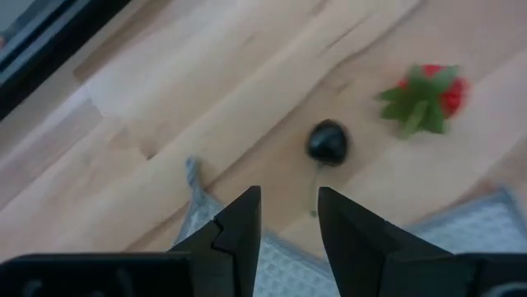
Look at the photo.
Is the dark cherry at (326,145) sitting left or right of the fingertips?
Looks like right.

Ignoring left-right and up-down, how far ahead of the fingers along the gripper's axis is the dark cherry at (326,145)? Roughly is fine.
It's 0.04 metres.

